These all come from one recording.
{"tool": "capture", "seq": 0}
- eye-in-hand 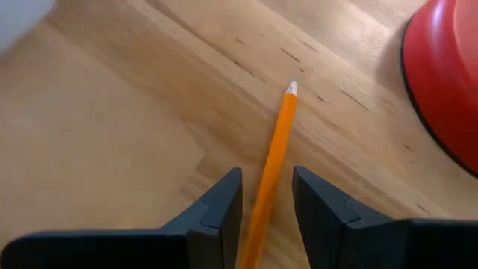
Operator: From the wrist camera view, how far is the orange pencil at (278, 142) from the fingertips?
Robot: 22 millimetres
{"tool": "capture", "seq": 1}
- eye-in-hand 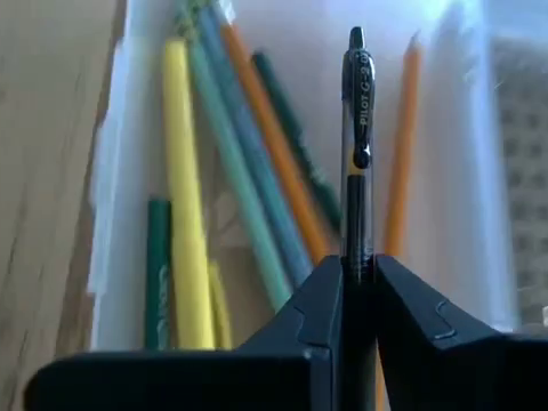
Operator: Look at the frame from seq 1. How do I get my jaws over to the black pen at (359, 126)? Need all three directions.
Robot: 0 millimetres right / 41 millimetres up / 4 millimetres forward
